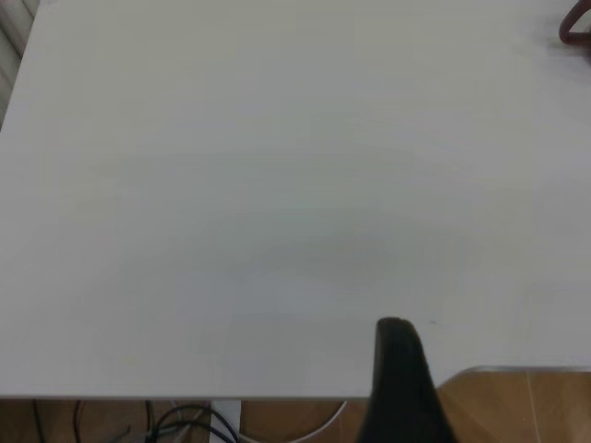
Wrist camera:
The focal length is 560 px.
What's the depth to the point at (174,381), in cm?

That's 45.6 cm.

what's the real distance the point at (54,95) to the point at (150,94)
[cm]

roughly 10.2 cm

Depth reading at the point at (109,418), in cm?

141.3 cm or so.

